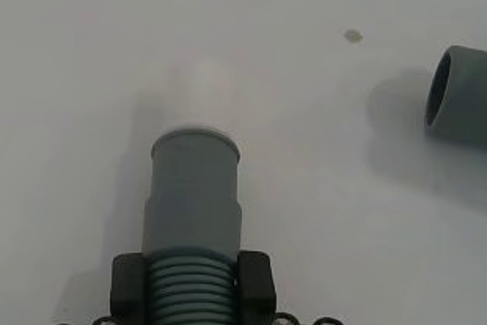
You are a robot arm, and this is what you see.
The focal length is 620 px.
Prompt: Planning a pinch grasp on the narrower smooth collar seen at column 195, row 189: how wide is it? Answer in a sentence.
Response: Edge to edge, the narrower smooth collar seen at column 195, row 189 spans 2.2 cm.

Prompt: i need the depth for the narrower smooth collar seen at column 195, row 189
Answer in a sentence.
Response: The camera's distance to the narrower smooth collar seen at column 195, row 189 comes out to 15.2 cm.

